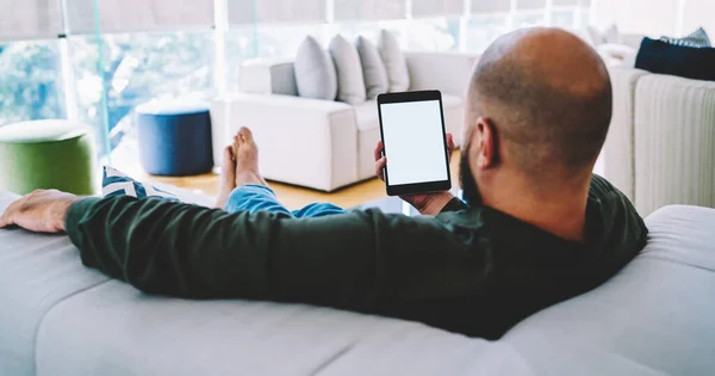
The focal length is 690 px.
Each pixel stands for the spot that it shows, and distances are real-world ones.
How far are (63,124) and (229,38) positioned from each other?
1941mm

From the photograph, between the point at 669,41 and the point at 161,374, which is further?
the point at 669,41

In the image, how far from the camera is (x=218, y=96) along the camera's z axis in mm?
4758

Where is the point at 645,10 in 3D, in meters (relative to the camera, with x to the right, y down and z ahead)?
(3.94, -2.43, 9.49)

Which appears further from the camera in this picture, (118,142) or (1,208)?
(118,142)

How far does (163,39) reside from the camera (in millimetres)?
4883

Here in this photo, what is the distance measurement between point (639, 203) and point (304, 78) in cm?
242

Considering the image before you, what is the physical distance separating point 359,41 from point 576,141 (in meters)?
4.28

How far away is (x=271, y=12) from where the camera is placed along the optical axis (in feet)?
17.8

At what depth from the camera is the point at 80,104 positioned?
4469 mm

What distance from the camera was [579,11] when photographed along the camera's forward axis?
960cm

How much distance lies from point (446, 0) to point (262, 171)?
12.1ft

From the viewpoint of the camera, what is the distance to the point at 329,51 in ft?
15.7

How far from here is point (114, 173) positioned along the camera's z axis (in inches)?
50.0

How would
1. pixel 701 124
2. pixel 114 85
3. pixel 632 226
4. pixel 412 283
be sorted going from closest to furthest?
pixel 412 283 < pixel 632 226 < pixel 701 124 < pixel 114 85

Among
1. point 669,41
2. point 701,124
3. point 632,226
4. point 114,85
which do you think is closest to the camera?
point 632,226

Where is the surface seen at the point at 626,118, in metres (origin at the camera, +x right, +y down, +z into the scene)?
(1.09, -0.28, 2.80)

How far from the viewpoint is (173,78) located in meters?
5.07

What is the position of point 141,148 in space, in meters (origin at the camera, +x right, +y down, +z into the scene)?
(-1.40, -0.26, 4.50)

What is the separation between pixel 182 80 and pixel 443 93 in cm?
199

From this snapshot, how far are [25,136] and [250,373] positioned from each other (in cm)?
310

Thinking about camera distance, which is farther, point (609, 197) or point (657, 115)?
point (657, 115)

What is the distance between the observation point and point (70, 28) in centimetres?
417
